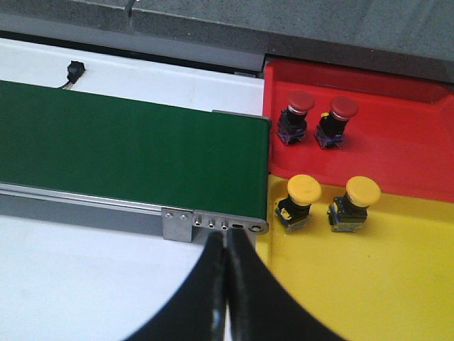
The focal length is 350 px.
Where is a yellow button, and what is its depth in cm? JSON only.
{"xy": [303, 187], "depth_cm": 38.3}
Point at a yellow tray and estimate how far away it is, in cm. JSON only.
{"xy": [377, 282], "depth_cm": 40.2}
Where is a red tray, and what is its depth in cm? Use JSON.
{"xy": [398, 143], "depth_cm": 54.4}
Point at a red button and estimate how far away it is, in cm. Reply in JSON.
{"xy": [344, 106], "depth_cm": 47.0}
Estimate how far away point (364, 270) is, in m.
0.41
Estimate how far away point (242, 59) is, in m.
0.60
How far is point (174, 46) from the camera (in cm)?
59.2
